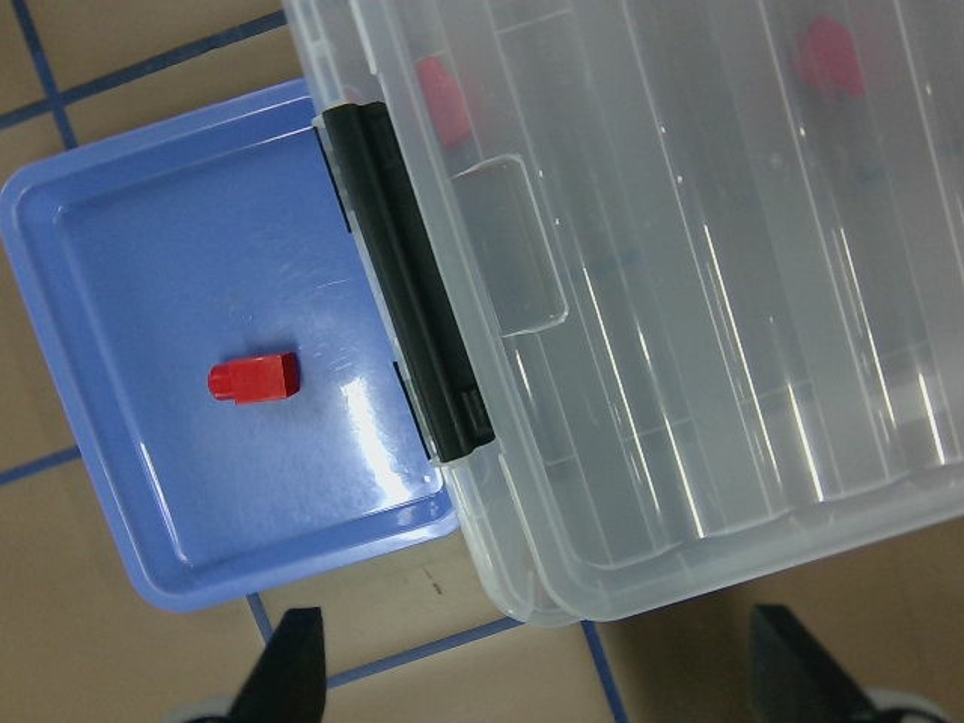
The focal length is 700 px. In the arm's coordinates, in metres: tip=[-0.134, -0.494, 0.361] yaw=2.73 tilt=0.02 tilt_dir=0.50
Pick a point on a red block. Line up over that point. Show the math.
Red block: at (249, 380)
Going straight down, the gripper lands at: (507, 384)
Error right in the image ≈ -0.182 m
Error up in the image ≈ 0.009 m
Image right, in the arm's axes = (cos(yaw), sin(yaw)) = (cos(2.73), sin(2.73)) = (-0.916, 0.400)
Image up, in the arm's axes = (-sin(yaw), cos(yaw)) = (-0.400, -0.916)
Move = error right * image right + error up * image up = -0.182 * (-0.916, 0.400) + 0.009 * (-0.400, -0.916) = (0.163, -0.081) m
Goal = tip + move = (-0.134, -0.494) + (0.163, -0.081) = (0.029, -0.575) m
Length of the move = sqrt(0.163^2 + (-0.081)^2) = 0.182 m
Lined up before the move (within 0.02 m)? 0.182 >= 0.02, so no
